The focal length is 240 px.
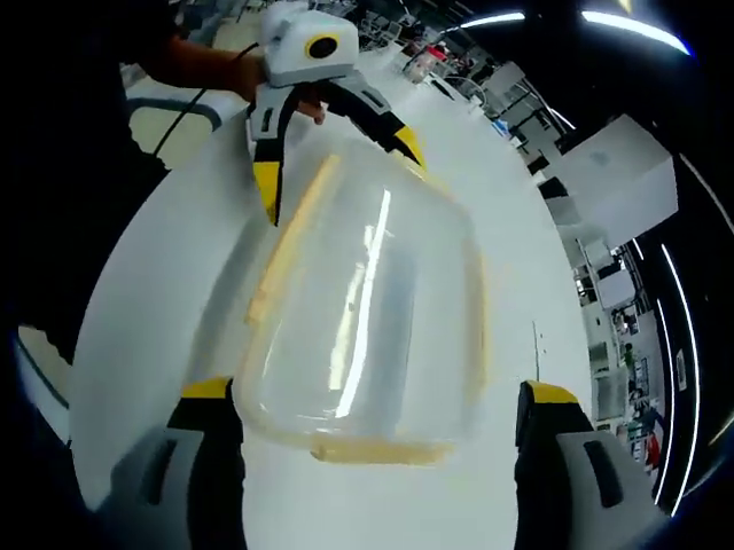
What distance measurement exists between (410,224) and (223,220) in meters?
0.202

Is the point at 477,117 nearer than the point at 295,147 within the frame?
No

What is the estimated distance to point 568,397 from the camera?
0.244 feet

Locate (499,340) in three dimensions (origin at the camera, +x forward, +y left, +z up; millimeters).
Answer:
(297, -163, -85)

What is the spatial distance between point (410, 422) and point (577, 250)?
309.6cm

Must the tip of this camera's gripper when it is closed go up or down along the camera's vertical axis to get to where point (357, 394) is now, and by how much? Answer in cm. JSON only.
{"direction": "down", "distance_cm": 3.2}

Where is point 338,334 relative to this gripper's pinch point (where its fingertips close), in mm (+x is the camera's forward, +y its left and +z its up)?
(53, 43, 13)

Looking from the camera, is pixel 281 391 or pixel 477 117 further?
pixel 477 117

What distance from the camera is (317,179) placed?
0.400 feet

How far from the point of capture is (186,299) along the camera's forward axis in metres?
0.125

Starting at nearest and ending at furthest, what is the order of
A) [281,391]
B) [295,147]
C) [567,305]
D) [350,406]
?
[281,391] < [350,406] < [295,147] < [567,305]

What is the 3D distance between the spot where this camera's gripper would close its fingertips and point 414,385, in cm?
8.3

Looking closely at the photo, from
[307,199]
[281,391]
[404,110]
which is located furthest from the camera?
[404,110]

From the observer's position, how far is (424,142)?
0.419 meters

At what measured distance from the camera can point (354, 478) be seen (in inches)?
5.39

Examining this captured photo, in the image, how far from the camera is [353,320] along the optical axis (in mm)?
192

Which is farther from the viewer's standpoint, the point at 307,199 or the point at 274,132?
the point at 274,132

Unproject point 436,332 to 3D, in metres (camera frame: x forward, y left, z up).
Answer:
(0.238, -0.057, -0.054)

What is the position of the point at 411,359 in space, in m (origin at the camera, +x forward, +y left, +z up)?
(0.209, -0.028, -0.072)

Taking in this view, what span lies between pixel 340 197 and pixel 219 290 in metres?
0.148

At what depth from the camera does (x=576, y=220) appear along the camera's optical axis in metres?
1.435

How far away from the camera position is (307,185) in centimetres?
21.9

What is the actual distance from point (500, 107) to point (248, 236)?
647.0cm

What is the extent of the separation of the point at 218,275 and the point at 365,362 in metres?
0.130

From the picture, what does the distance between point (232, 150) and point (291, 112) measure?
0.234 ft

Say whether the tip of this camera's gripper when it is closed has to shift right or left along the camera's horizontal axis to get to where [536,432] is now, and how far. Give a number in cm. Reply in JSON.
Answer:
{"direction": "right", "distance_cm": 4.4}

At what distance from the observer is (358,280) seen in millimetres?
210
